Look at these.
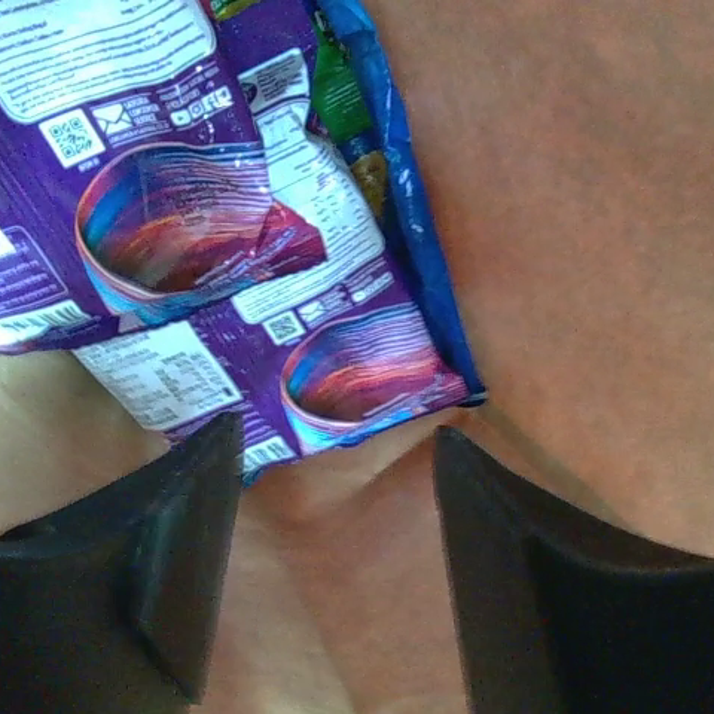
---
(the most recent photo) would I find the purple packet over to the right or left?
Left

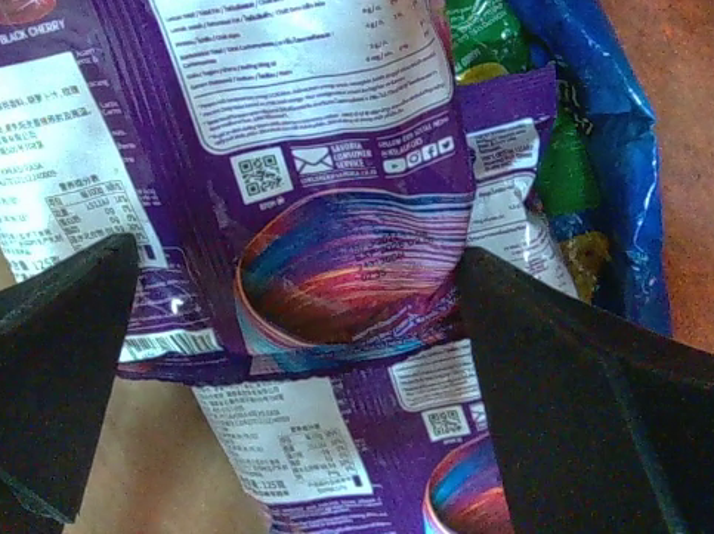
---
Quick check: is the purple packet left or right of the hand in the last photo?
Left

